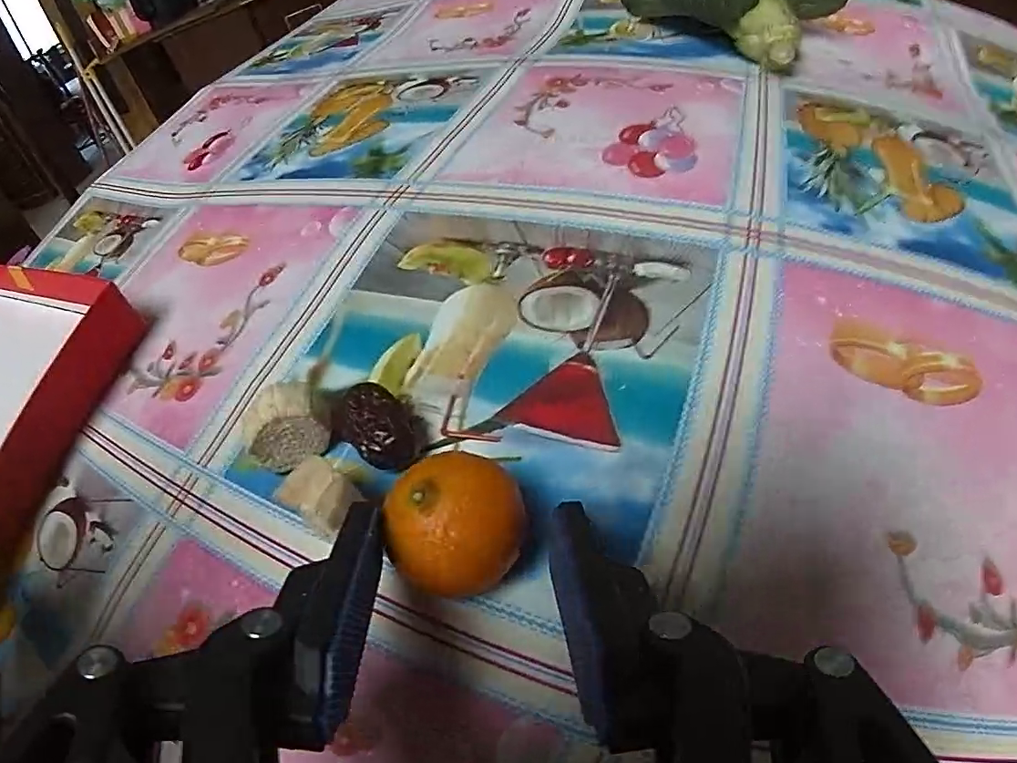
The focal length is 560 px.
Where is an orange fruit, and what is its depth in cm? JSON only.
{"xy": [456, 509], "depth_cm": 11.0}
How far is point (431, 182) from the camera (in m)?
0.23
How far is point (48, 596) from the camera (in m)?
0.15
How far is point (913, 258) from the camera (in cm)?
14.6
